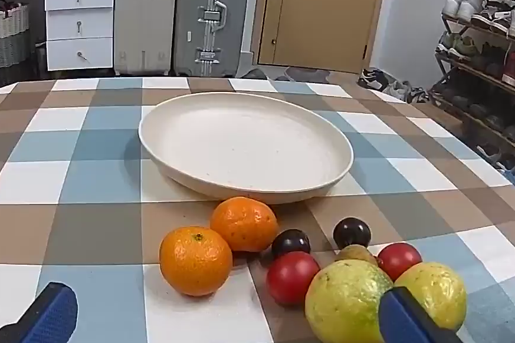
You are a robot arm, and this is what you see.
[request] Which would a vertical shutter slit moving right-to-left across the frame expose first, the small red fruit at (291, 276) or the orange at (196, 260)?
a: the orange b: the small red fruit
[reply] b
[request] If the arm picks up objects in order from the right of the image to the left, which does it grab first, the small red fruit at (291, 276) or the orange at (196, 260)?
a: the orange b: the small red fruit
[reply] b
